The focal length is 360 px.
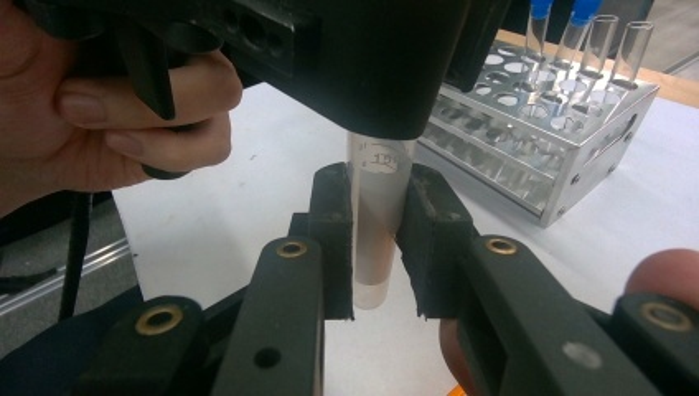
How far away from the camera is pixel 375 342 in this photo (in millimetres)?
214

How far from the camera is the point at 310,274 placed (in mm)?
65

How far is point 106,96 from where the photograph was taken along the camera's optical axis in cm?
11.5

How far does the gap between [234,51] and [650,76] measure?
0.55m

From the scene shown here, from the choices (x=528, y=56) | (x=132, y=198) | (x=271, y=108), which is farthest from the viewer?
(x=271, y=108)

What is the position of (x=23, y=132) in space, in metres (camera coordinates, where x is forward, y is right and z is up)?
(0.126, -0.115, 0.023)

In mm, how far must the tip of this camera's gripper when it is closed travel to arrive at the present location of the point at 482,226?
181

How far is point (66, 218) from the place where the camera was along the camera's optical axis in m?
1.16

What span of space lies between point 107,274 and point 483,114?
1.17m

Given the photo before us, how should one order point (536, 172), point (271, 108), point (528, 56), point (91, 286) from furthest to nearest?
point (91, 286), point (271, 108), point (528, 56), point (536, 172)

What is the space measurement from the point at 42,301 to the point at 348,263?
4.285ft

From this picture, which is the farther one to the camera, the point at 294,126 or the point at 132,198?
the point at 294,126

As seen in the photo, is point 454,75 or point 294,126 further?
point 294,126

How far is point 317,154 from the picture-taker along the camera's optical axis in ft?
1.16

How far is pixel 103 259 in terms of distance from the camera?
3.607 ft

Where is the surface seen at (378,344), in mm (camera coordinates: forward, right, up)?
(213, 18, -87)

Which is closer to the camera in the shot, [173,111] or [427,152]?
[173,111]

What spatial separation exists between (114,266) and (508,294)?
1271 mm

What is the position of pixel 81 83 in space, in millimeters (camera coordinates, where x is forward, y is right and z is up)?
(115, -86, 37)

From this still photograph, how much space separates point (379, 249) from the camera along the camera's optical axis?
9.4 centimetres

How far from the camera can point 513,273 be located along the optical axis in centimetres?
6.6

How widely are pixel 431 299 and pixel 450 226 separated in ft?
0.06

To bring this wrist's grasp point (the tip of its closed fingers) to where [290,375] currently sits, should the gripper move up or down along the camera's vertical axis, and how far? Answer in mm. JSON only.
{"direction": "down", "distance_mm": 16}

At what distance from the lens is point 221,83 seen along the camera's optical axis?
0.13 m

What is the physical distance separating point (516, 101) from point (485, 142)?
36 mm

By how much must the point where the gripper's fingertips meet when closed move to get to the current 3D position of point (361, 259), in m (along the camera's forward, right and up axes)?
(-0.015, -0.005, -0.010)

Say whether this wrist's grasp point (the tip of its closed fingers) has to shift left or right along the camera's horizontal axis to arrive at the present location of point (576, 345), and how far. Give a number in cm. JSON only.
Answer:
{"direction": "right", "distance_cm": 2.3}
